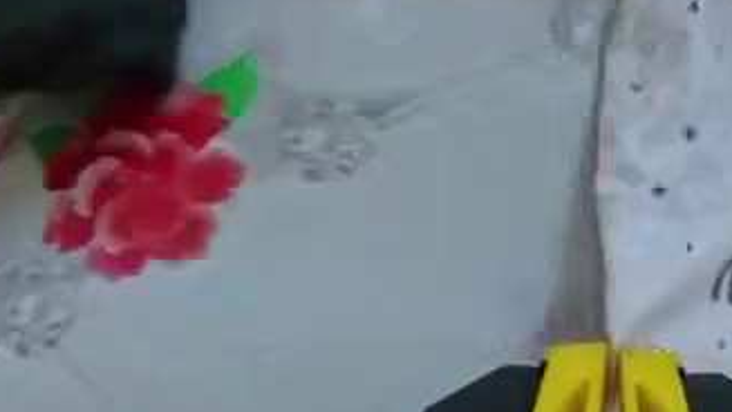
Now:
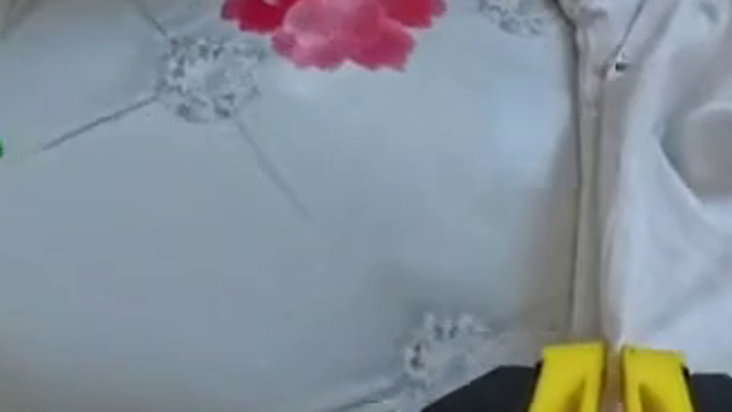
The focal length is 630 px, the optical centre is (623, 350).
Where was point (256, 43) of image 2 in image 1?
[72, 263]
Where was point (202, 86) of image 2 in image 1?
[33, 319]
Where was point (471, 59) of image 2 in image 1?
[275, 222]
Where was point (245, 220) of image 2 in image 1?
out of view
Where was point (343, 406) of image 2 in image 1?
out of view
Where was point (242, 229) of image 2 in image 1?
out of view
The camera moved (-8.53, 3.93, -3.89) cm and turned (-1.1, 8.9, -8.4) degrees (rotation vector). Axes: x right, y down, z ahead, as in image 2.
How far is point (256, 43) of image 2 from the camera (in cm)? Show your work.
Match in image 1: (72, 263)
Lens distortion: too large to triangulate
Estimated depth: about 17.5 cm
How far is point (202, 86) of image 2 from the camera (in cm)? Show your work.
Match in image 1: (33, 319)
Lens distortion: too large to triangulate
Estimated depth: about 16.5 cm
